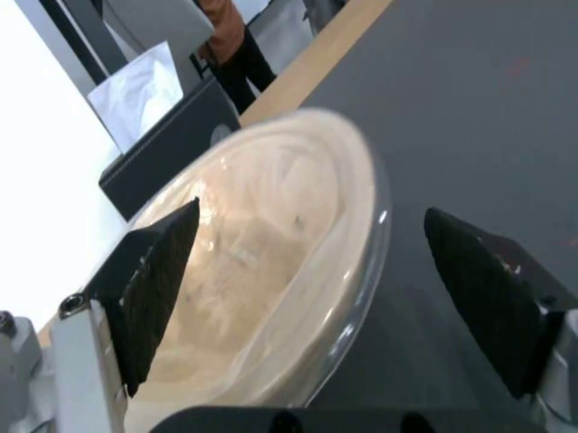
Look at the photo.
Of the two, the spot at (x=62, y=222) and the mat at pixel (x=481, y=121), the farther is the spot at (x=62, y=222).
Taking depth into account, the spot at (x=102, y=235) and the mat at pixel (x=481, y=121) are 22.7 in apart.
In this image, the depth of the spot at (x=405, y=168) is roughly 8.1 in.
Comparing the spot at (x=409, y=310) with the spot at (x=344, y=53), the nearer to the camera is the spot at (x=409, y=310).
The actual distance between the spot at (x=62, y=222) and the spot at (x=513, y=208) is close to 24.0 in.
